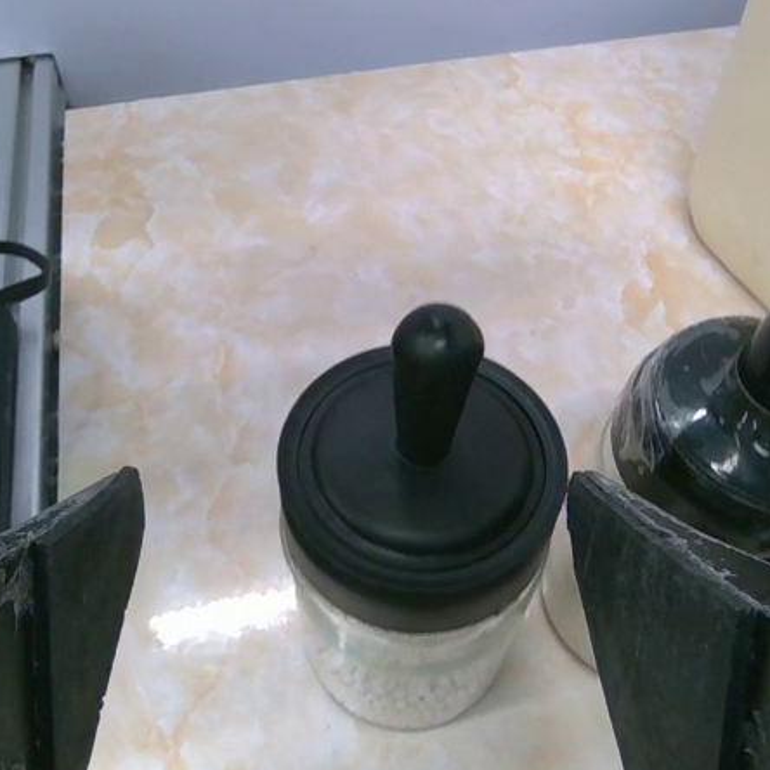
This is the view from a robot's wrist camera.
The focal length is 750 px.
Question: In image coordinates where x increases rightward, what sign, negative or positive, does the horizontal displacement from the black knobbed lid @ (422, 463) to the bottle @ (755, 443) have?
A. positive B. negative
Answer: A. positive

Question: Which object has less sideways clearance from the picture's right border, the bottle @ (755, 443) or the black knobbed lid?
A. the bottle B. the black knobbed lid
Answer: A. the bottle

